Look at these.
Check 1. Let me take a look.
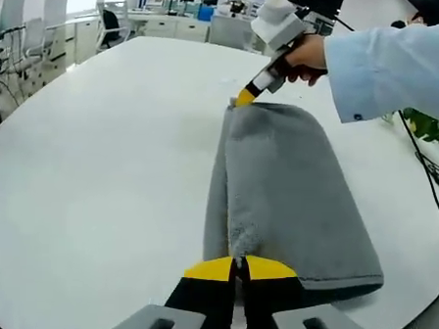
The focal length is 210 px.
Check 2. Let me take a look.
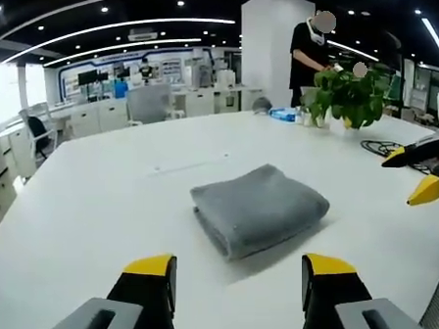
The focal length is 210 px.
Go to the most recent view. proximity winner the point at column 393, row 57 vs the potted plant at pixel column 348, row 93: the potted plant at pixel column 348, row 93
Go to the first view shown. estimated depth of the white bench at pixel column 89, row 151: 23.3 centimetres
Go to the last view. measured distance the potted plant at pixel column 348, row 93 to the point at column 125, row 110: 245.3 centimetres
